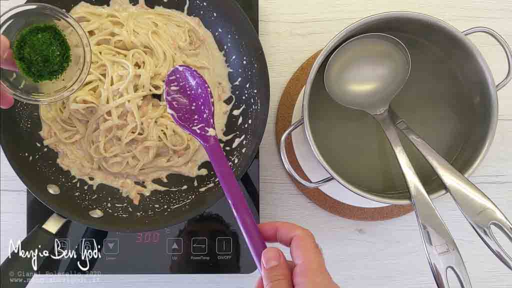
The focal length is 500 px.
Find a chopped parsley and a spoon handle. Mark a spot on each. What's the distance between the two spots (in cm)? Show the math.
Chopped parsley: pixel (42, 52), depth ≈ 50.9 cm
Spoon handle: pixel (237, 202), depth ≈ 48.1 cm
Difference in the image plane ≈ 24.7 cm
Depth difference = 50.9 - 48.1 = 2.8 cm
Distance = sqrt(difference in the image plane^2 + depth difference^2) = sqrt(24.7^2 + 2.8^2) = 24.9 cm
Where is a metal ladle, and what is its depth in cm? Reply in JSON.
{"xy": [373, 95], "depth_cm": 52.3}
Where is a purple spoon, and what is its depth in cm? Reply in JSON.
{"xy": [201, 126], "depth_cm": 51.4}
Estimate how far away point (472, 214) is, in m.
0.468
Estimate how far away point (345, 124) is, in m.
0.543
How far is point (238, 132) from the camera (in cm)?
57.5
